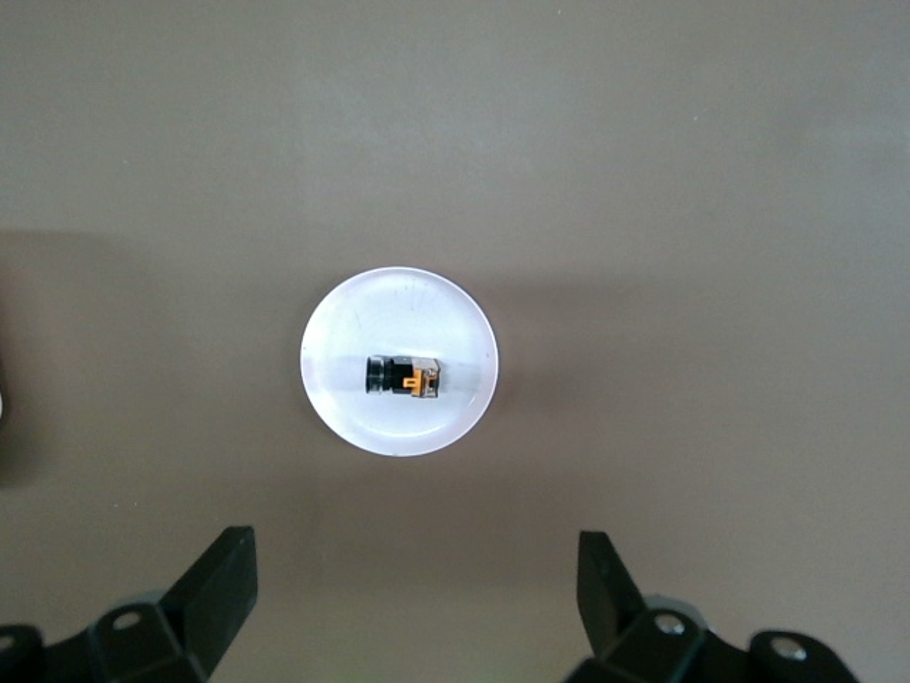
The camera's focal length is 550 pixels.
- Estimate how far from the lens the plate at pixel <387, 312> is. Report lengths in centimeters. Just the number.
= 52.1
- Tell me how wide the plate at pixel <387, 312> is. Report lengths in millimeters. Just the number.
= 186
